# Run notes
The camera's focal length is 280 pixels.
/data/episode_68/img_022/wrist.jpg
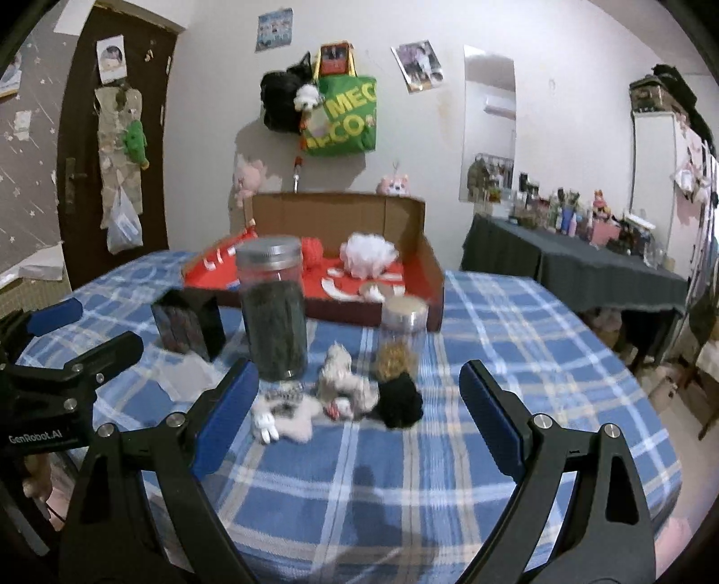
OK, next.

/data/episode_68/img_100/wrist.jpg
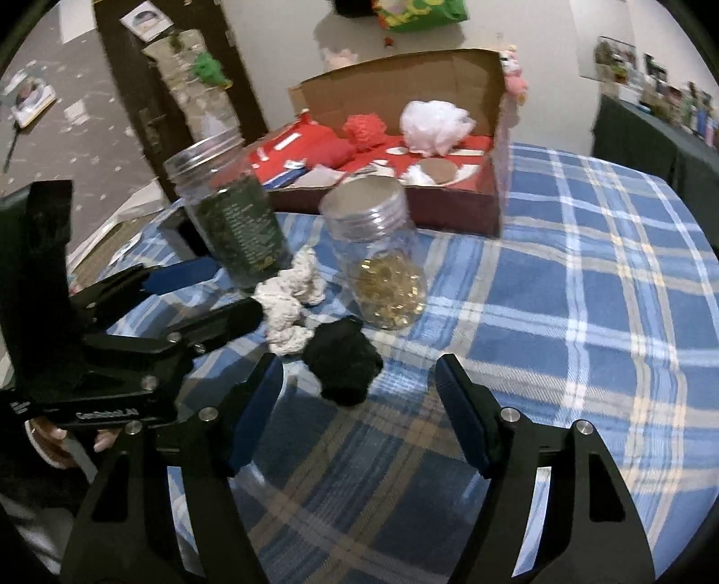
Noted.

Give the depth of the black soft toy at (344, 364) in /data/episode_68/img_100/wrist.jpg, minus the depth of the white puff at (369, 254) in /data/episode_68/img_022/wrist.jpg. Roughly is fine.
-350mm
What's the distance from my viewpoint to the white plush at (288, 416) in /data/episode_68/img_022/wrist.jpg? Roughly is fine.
about 198mm
